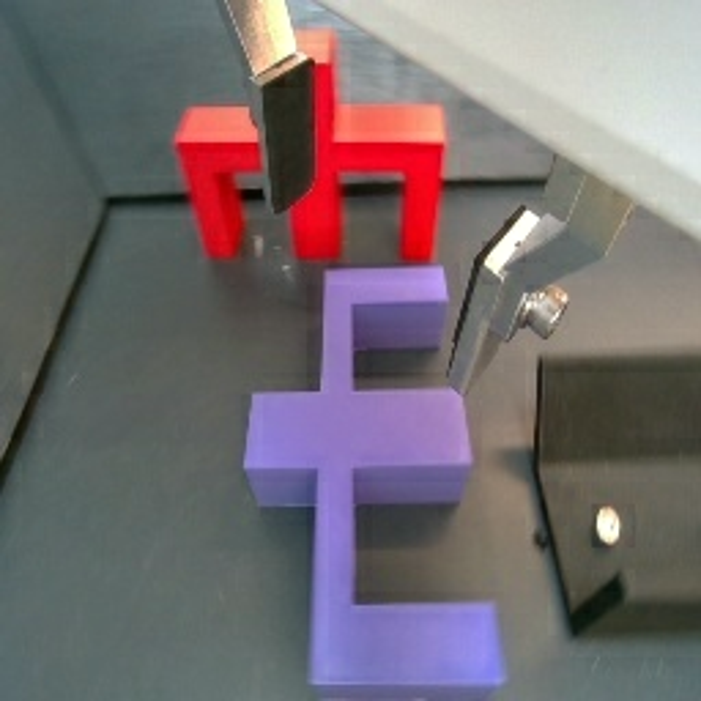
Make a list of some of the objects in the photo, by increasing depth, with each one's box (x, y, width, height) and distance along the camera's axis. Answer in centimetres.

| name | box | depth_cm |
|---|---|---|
| purple block | [246, 268, 258, 430] | 19.1 |
| red block | [175, 30, 271, 230] | 24.7 |

